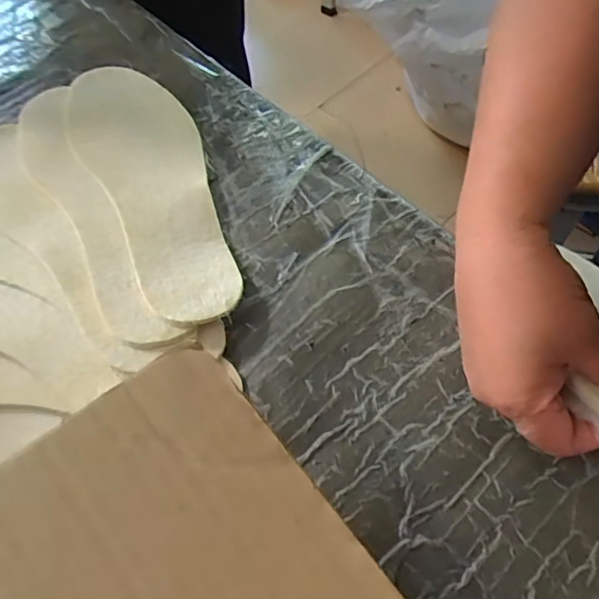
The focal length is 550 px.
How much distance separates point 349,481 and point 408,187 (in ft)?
4.598

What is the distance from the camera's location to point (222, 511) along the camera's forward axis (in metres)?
0.215

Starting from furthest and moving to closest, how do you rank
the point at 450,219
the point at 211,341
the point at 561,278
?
1. the point at 450,219
2. the point at 211,341
3. the point at 561,278

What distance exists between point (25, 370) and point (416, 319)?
0.836 ft

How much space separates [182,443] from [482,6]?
1220mm

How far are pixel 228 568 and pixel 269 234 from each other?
250 millimetres

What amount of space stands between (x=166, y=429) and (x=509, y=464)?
0.687 ft

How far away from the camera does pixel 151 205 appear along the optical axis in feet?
1.311

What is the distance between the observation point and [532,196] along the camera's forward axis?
0.275m

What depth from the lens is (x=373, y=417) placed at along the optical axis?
0.345m

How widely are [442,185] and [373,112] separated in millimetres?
298

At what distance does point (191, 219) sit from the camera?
39.8 centimetres

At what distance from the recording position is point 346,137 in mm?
1572

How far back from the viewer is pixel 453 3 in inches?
44.94

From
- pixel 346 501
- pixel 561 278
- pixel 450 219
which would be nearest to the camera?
pixel 561 278

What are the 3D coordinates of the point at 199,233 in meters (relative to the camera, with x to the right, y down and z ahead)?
(-0.072, -0.047, 0.396)

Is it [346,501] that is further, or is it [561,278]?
[346,501]

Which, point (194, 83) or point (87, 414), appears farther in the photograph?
point (194, 83)

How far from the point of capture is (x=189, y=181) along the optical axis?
1.347 feet

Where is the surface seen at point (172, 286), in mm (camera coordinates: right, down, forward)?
(-83, -9, 362)

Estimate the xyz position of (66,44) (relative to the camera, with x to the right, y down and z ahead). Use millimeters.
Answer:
(-213, -234, 508)

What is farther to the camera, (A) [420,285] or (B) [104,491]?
(A) [420,285]

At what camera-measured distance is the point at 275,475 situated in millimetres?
223
